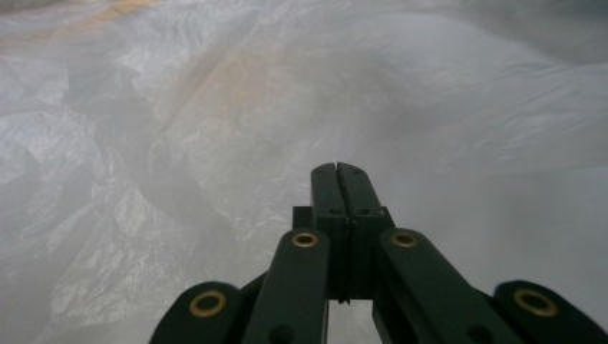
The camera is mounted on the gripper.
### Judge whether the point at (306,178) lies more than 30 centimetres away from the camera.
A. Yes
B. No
B

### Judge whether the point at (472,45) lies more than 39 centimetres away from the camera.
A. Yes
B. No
B

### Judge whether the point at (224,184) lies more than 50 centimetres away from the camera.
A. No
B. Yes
A

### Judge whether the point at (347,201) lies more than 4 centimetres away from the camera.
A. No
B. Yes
B

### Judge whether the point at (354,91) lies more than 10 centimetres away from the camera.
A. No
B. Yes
B

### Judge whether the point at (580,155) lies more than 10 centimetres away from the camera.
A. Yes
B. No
A

